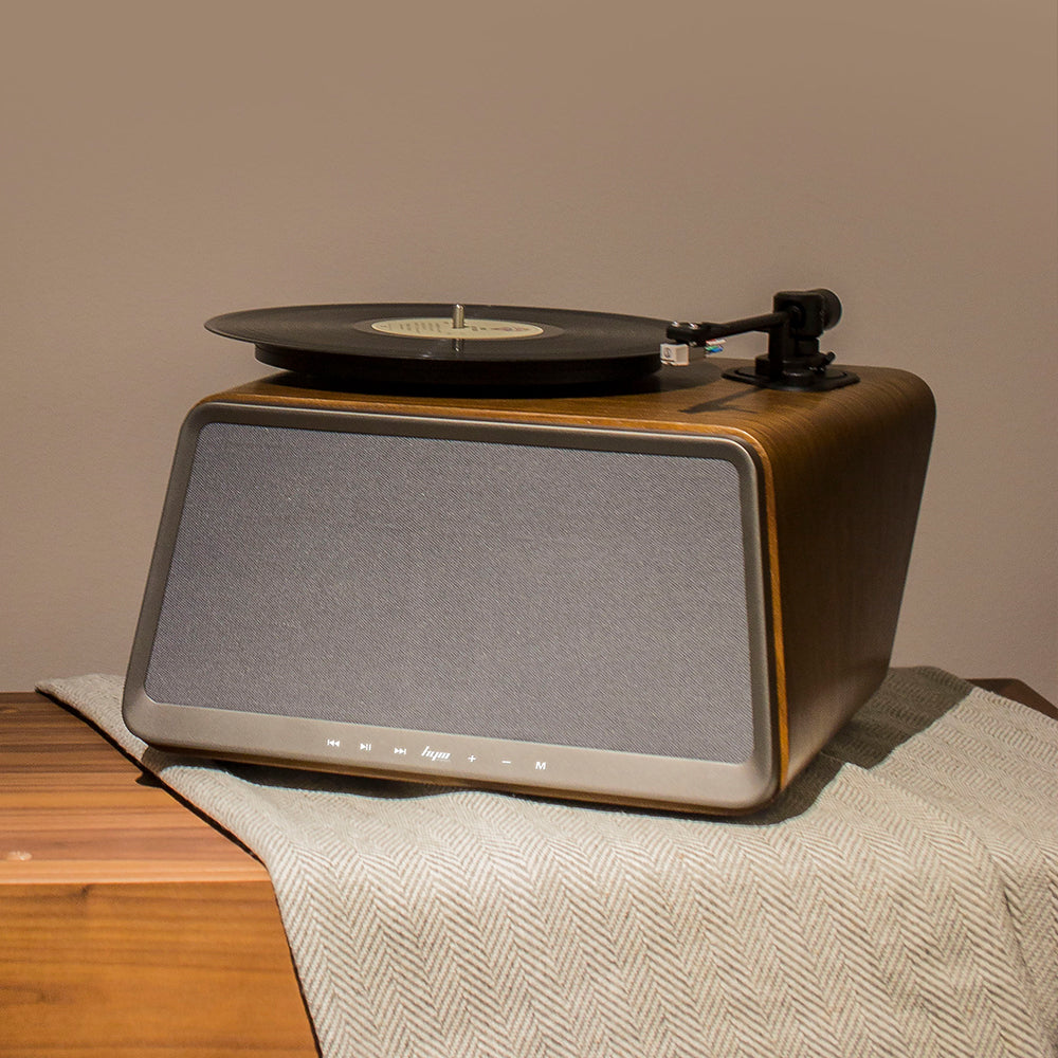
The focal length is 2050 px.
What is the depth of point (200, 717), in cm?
115.6
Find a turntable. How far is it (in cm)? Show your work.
Pixel: (531, 549)
Edges: (150, 575), (912, 530)
Apparent size = √((912 − 150)² + (575 − 530)²) = 763 px
True size ≈ 42.6 cm
Depth = focal length × true size / apparent size = 2050 × 42.6 / 763 = 114.5 cm
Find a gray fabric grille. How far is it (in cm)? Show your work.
Pixel: (462, 588)
Edges: (175, 563), (746, 618)
Apparent size = √((746 − 175)² + (618 − 563)²) = 574 px
True size ≈ 31.8 cm
Depth = focal length × true size / apparent size = 2050 × 31.8 / 574 = 113.6 cm
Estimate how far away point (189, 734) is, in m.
1.16
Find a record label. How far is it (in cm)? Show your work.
Pixel: (455, 331)
Edges: (358, 327), (542, 331)
Apparent size = √((542 − 358)² + (331 − 327)²) = 184 px
True size ≈ 11.6 cm
Depth = focal length × true size / apparent size = 2050 × 11.6 / 184 = 129.2 cm
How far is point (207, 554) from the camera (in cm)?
117.0
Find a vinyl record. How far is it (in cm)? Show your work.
Pixel: (450, 344)
Edges: (205, 325), (659, 350)
Apparent size = √((659 − 205)² + (350 − 325)²) = 455 px
True size ≈ 26.8 cm
Depth = focal length × true size / apparent size = 2050 × 26.8 / 455 = 120.7 cm
